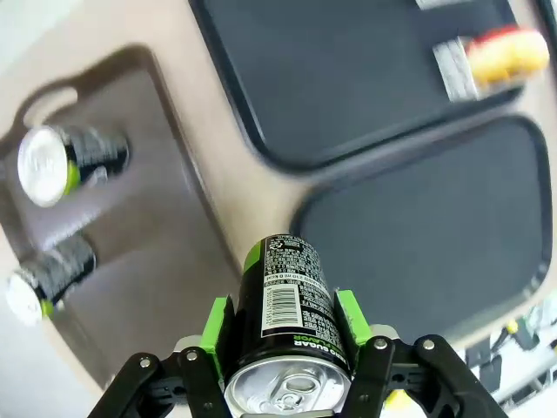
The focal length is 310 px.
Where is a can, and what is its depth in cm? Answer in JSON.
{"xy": [289, 369], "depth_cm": 9.5}
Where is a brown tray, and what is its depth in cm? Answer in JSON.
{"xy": [150, 225], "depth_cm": 31.0}
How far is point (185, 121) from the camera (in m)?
0.28
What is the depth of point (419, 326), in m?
0.37
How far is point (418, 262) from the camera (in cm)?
33.7
